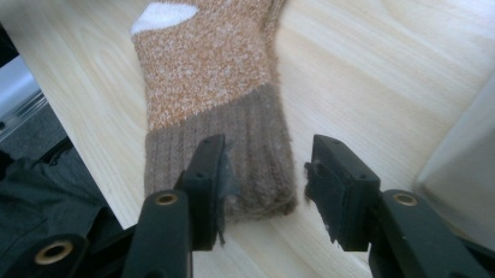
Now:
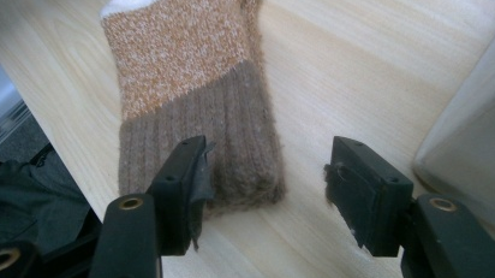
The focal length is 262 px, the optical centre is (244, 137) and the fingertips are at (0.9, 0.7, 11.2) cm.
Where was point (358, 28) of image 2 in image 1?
[368, 57]
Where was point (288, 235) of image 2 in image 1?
[296, 244]
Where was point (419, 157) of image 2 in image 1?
[420, 180]
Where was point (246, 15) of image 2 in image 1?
[265, 38]
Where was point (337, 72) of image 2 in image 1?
[346, 97]
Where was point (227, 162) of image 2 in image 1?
[248, 175]
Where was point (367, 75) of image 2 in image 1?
[374, 101]
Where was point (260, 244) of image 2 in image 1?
[269, 251]
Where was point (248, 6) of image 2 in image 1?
[266, 30]
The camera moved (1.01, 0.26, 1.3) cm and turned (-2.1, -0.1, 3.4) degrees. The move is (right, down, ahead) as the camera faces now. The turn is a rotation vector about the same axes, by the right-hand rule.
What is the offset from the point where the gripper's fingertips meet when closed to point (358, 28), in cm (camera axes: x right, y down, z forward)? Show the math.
Same point in image 1: (368, 57)
Lens distortion: small
Without the rotation = (368, 57) rotated by (2.1, 0.1, -3.4) degrees = (365, 39)
Parallax in y = 39 − 28 = 11 px
Pixels from centre = 39 − 137 = -98 px
Depth = (focal length × move down − pixels from centre × move ahead) ÷ parallax = (262 × 0.26 − (-98) × 1.3) ÷ 11 = (68.12 − (-127.4)) ÷ 11 = 195.52 ÷ 11 = 17.8 cm
Right of the camera = (x − centre x) × depth ÷ focal length = (358 − 244) × 17.8 ÷ 262 = 7.7 cm
Down from the camera = (y − centre y) × depth ÷ focal length = (28 − 137) × 17.8 ÷ 262 = -7.4 cm
From the fingertips = (right, down, depth) − fingertips = (7.7, -7.4, 17.8) − (0.9, 0.7, 11.2) = (6.8, -8.1, 6.6) cm
Between the fingers? no
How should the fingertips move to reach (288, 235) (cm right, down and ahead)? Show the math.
Same point in image 1: (296, 244)
Lens distortion: small
Without the rotation = (296, 244) rotated by (2.1, 0.1, -3.4) degrees = (302, 230)
Parallax in x = 302 − 288 = 14 px
Pixels from centre = 302 − 244 = 58 px
Depth = (focal length × move right − pixels from centre × move ahead) ÷ parallax = (262 × 1.01 − 58 × 1.3) ÷ 14 = (264.62 − 75.4) ÷ 14 = 189.22 ÷ 14 = 13.5 cm
Right of the camera = (x − centre x) × depth ÷ focal length = (288 − 244) × 13.5 ÷ 262 = 2.3 cm
Down from the camera = (y − centre y) × depth ÷ focal length = (235 − 137) × 13.5 ÷ 262 = 5.0 cm
From the fingertips = (right, down, depth) − fingertips = (2.3, 5.0, 13.5) − (0.9, 0.7, 11.2) = (1.4, 4.3, 2.3) cm
Between the fingers? no
